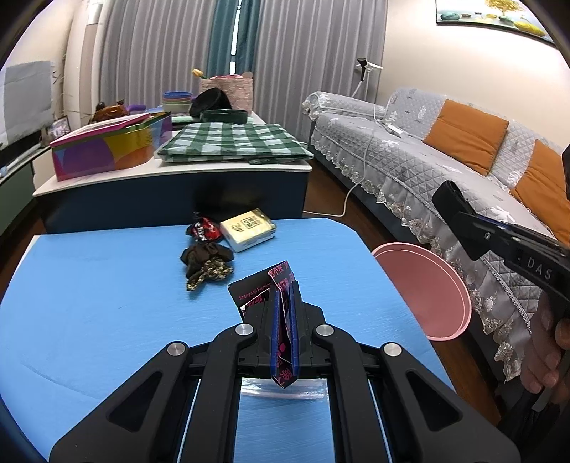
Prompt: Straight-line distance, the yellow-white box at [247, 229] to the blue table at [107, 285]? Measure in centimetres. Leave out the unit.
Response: 22.8

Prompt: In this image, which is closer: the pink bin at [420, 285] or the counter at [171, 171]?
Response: counter

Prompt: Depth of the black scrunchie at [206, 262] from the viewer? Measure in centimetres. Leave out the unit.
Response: 25.8

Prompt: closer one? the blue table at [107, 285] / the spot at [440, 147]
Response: blue table at [107, 285]

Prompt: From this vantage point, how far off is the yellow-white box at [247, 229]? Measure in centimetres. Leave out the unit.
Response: 32.2

